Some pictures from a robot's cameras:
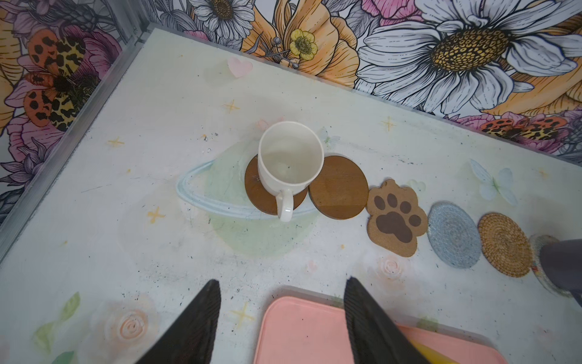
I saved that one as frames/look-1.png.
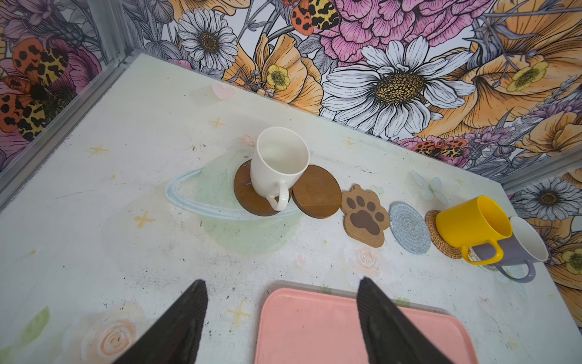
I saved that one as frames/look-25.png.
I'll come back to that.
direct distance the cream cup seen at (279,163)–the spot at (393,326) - 0.304 meters.
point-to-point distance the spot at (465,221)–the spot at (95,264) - 0.622 meters.
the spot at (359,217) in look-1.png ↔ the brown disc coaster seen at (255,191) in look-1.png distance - 0.186 meters.
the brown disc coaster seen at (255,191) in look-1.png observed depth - 0.334 meters.
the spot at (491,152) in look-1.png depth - 0.459 meters.
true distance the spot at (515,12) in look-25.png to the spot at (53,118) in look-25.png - 0.840 meters.
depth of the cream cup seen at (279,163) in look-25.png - 0.361 meters.
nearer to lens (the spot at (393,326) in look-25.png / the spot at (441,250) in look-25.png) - The spot at (393,326) in look-25.png.
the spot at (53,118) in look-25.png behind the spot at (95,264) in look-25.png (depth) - 0.107 meters.
